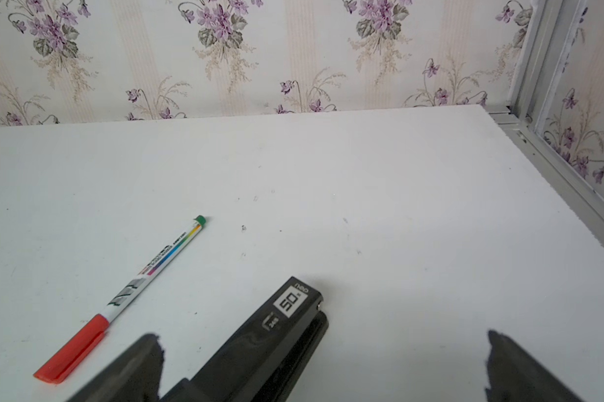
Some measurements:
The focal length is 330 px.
What is the forward (approach-axis) distance from the jaw tips to the red-and-white marker pen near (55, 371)? About 0.065 metres.
Which direction, left or right, aligns the end effector with the red-and-white marker pen? Left.
